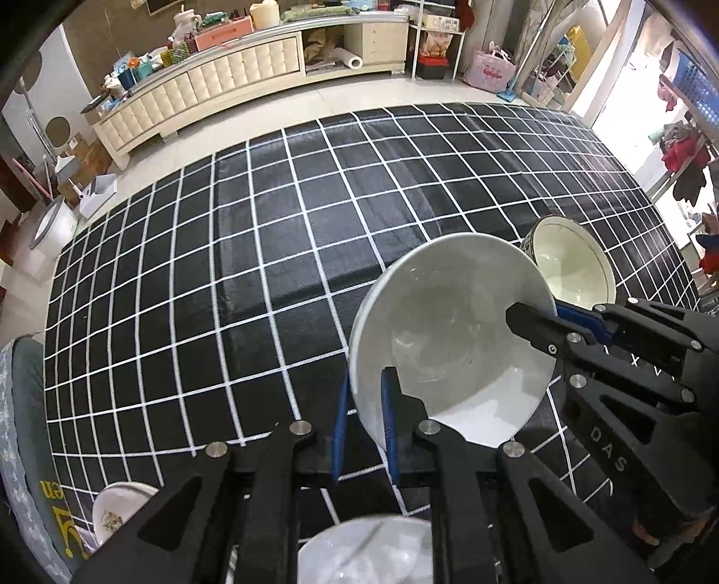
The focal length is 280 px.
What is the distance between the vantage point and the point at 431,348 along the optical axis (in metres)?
0.149

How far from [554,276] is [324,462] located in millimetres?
264

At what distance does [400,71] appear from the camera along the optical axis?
3.851 ft

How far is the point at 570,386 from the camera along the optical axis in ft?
0.235

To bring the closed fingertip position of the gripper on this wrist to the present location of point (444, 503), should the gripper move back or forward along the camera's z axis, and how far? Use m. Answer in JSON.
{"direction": "back", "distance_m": 0.083}

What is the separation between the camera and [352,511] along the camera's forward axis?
159 mm

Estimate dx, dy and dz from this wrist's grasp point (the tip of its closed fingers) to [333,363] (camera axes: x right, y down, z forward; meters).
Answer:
(-0.022, 0.011, 0.071)

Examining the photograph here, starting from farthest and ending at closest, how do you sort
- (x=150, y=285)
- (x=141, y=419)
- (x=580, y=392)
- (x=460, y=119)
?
(x=460, y=119) > (x=150, y=285) > (x=141, y=419) > (x=580, y=392)

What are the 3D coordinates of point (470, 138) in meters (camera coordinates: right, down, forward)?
(0.148, -0.226, 0.311)

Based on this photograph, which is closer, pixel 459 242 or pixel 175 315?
pixel 459 242

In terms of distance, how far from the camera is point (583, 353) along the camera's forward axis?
0.083 metres

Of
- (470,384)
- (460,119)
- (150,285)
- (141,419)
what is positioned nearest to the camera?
(470,384)

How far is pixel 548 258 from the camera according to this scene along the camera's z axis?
0.723ft

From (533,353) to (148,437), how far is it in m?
0.302

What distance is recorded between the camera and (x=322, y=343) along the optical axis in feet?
0.680

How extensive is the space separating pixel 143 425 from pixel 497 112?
64.3cm

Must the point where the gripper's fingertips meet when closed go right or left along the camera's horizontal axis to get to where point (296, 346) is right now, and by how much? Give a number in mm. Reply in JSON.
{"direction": "left", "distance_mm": 51}

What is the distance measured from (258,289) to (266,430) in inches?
4.59

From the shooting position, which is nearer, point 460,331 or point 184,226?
point 460,331

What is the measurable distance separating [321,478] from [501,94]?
1.946 meters

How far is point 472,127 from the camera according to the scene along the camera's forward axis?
1.059 ft

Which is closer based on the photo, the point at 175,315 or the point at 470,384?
the point at 470,384

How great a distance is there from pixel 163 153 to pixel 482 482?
5.146 feet

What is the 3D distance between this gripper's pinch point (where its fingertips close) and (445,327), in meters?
0.054

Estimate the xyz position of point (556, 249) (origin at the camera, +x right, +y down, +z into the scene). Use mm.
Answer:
(188, -50, 216)

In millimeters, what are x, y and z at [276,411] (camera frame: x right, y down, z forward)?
(-65, 82, 187)

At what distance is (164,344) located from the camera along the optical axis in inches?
7.95
